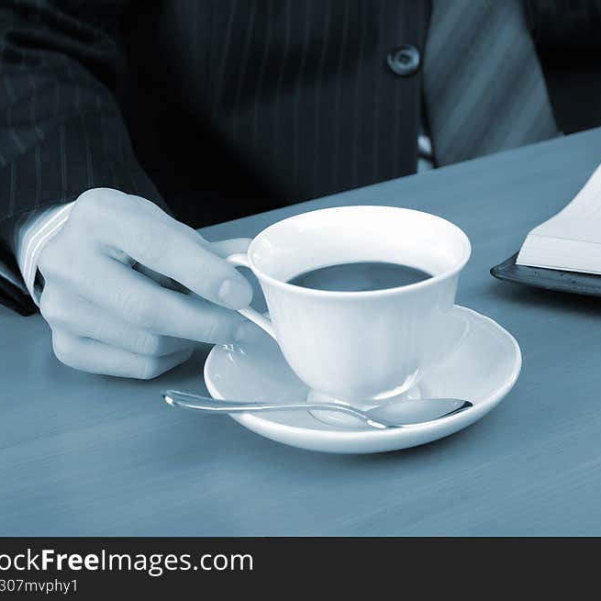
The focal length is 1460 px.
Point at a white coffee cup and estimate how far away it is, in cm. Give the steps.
Location: (357, 320)
Opposite edges: (239, 311), (454, 294)
Apparent size = sqrt((454 - 239)^2 + (311 - 294)^2) = 216 px
Physical size: about 10.1 cm
Distance from the camera = focal length * physical size / apparent size = 1460 * 10.1 / 216 = 68.3 cm
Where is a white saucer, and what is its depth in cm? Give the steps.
Location: (451, 377)
Opposite edges: (215, 396), (517, 374)
Apparent size = sqrt((517 - 215)^2 + (396 - 374)^2) = 303 px
Physical size: about 14.8 cm
Distance from the camera = focal length * physical size / apparent size = 1460 * 14.8 / 303 = 71.3 cm
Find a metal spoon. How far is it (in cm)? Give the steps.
Location: (372, 417)
Opposite edges: (165, 398), (465, 409)
Apparent size = sqrt((465 - 165)^2 + (409 - 398)^2) = 300 px
Physical size: about 13.8 cm
Distance from the camera = focal length * physical size / apparent size = 1460 * 13.8 / 300 = 67.2 cm
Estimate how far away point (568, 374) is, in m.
0.740
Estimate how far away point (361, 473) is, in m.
0.668
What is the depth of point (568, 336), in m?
0.780
